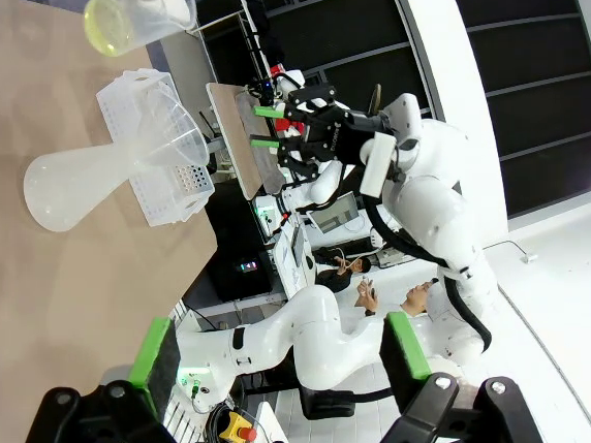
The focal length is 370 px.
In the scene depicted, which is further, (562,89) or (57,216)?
(562,89)

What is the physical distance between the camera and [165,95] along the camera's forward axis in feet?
1.945

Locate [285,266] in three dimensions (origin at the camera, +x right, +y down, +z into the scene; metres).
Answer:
(-0.052, 0.245, 2.004)

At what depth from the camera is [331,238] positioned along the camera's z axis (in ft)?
11.590

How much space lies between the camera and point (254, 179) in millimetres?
2039

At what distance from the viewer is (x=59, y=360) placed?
14.05 inches

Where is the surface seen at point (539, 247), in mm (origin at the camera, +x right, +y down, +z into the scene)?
(3057, 321, 3972)

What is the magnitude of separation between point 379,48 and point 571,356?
13.420ft

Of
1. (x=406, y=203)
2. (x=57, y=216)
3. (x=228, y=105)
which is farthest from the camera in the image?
(x=228, y=105)

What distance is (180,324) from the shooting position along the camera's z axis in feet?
2.894

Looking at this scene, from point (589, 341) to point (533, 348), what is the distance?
541 millimetres

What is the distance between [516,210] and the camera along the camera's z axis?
15.187 ft

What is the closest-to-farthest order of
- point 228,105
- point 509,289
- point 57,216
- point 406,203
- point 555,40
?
1. point 57,216
2. point 406,203
3. point 228,105
4. point 509,289
5. point 555,40

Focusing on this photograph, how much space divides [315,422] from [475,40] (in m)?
4.646

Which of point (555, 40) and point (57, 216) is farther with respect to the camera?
point (555, 40)

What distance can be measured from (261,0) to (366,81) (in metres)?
1.749

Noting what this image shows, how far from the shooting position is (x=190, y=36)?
13.357ft

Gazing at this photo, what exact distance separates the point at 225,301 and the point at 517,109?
14.167 ft

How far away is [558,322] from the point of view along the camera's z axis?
108.23 inches

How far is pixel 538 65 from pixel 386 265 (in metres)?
3.510

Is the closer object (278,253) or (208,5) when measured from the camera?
(278,253)

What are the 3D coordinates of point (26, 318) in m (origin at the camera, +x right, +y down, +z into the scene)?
(-0.298, 0.109, 0.329)

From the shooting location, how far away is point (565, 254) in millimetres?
3596
